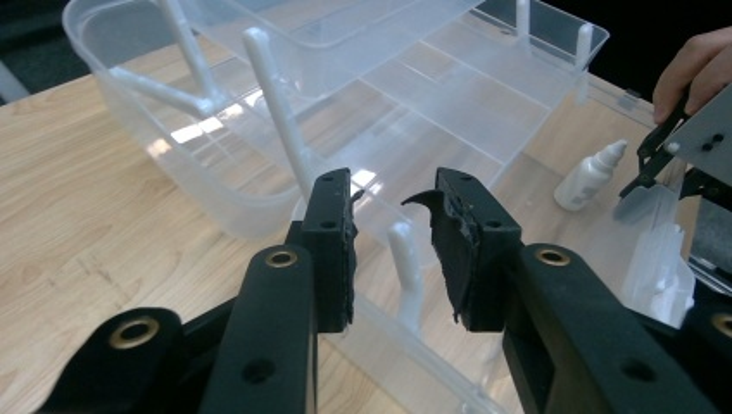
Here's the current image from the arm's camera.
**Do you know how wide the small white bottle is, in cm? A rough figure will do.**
3

